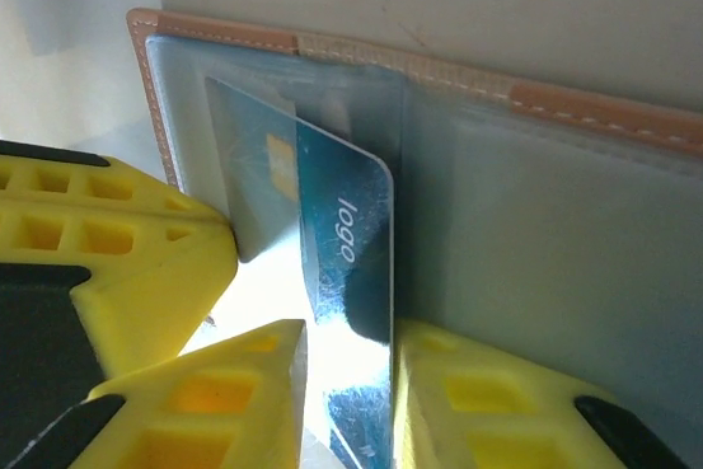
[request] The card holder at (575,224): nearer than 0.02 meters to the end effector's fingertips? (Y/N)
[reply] N.
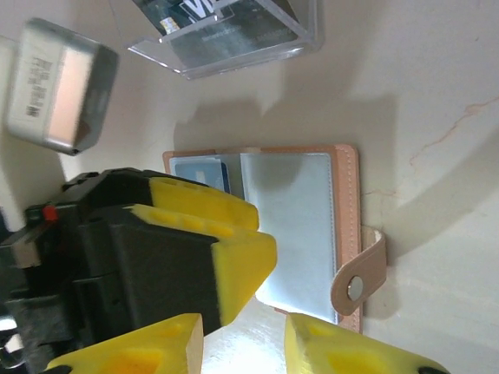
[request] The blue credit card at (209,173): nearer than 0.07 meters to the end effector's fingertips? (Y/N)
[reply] N.
